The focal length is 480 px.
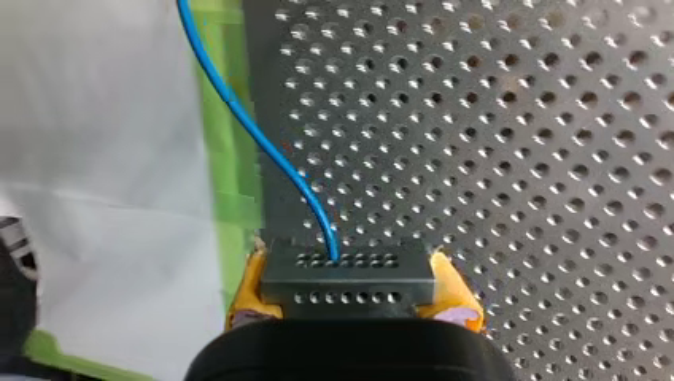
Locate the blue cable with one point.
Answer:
(266, 145)

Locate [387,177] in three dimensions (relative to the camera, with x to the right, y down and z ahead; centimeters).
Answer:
(3.2, -1.8, 31.5)

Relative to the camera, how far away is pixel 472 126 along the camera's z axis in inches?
11.03

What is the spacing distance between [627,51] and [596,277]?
0.13m

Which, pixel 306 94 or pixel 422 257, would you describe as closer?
pixel 422 257

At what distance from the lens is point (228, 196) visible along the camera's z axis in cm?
36.3

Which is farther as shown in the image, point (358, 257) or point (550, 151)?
point (550, 151)

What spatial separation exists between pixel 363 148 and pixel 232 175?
4.15 inches

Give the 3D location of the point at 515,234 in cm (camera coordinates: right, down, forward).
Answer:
(11.0, 1.9, 29.8)

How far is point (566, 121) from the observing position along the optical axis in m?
0.26

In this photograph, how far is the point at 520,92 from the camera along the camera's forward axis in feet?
0.87

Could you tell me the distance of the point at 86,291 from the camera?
49.2 cm

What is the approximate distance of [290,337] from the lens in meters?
0.08

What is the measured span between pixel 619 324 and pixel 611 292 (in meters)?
0.02

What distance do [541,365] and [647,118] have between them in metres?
0.18

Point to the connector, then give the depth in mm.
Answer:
[347,277], 112 mm

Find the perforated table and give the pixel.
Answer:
[517,159]

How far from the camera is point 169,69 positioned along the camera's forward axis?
339 millimetres

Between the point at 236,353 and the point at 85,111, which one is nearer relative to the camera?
the point at 236,353

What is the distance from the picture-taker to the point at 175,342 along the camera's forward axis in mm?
464
